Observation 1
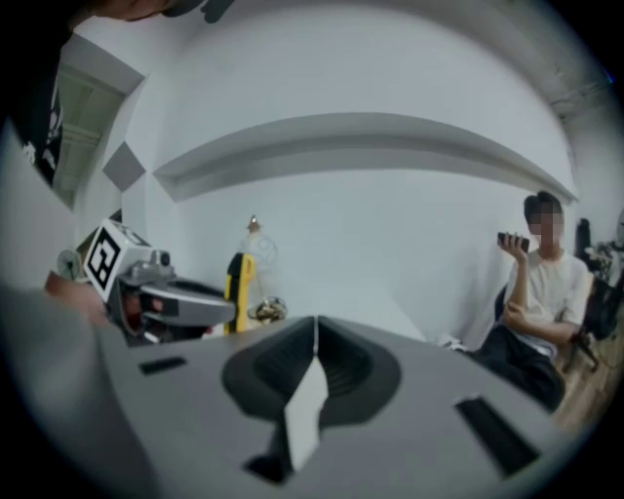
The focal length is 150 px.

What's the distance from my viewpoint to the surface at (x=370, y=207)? It's about 59.5 centimeters away.
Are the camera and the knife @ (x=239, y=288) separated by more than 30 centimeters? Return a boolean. false
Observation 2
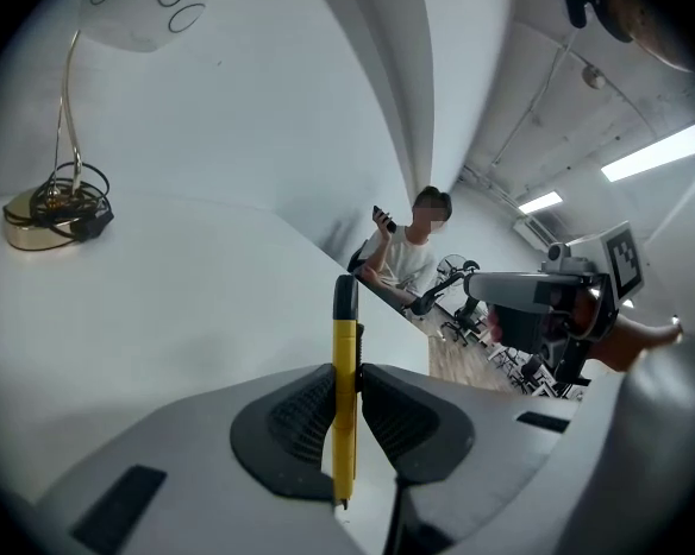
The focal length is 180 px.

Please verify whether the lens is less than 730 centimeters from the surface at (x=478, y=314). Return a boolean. true
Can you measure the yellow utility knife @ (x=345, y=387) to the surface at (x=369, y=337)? Roughly 25.5 centimeters.
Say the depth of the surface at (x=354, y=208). Roughly 107.8 centimeters from the viewpoint.
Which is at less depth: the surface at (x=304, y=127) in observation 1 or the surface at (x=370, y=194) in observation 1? The surface at (x=304, y=127) in observation 1 is closest.
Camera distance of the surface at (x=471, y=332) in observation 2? Looks like 293.0 centimeters.
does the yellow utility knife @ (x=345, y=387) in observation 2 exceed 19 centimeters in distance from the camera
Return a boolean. false
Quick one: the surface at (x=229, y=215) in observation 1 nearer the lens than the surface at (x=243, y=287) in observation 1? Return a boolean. false
